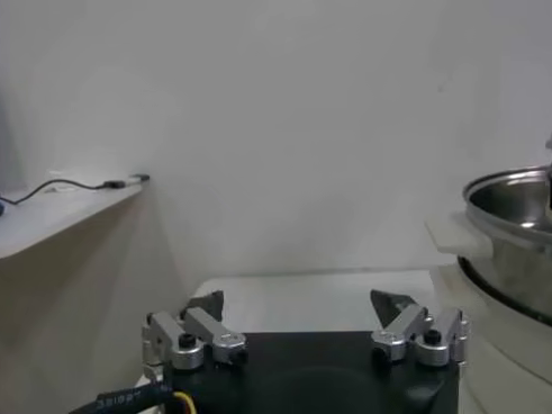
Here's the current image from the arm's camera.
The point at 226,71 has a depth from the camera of 0.653 m.
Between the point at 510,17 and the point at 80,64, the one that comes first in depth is the point at 510,17.
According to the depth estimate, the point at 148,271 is 0.773 m from the camera.
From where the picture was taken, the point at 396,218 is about 0.677 m away.
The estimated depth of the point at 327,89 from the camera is 0.636 m.
